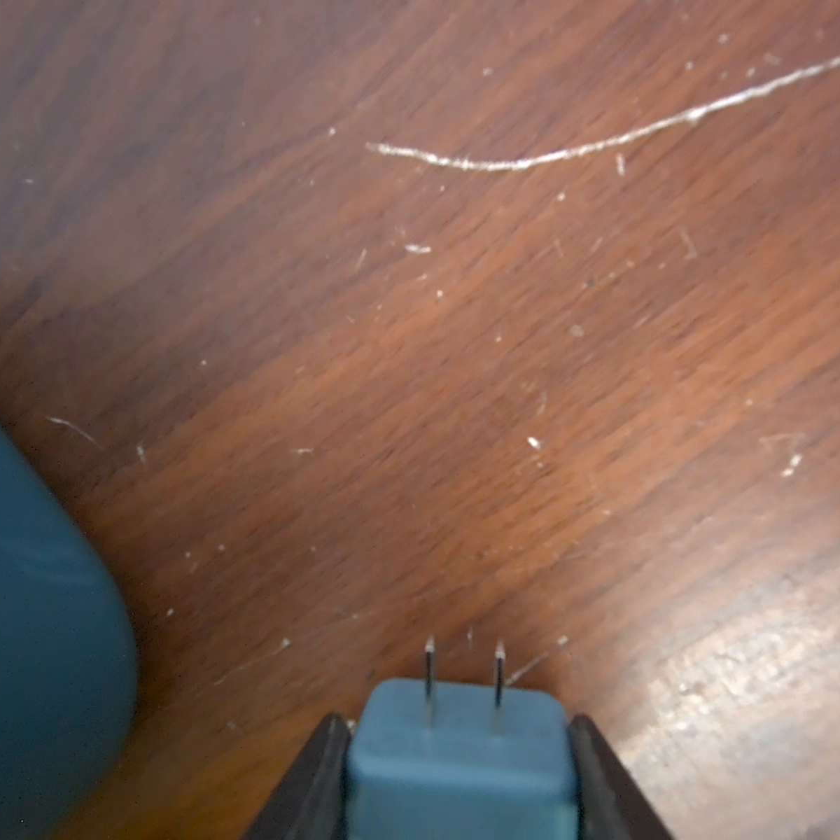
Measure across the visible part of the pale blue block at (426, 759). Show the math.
True span ≈ 3.6 cm
Edge pixels: (347, 759), (572, 759)
Span in pixels = 572 − 347 = 225 px
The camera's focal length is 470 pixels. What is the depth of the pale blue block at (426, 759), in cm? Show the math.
Distance from the camera = focal length × true span / span in pixels = 470 × 3.6 / 225 = 7.5 cm
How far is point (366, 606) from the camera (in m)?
0.102
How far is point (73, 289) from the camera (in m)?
0.103
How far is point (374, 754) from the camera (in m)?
0.074
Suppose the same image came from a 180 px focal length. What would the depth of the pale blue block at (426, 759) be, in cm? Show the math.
Distance from the camera = focal length × true span / span in pixels = 180 × 3.6 / 225 = 2.9 cm
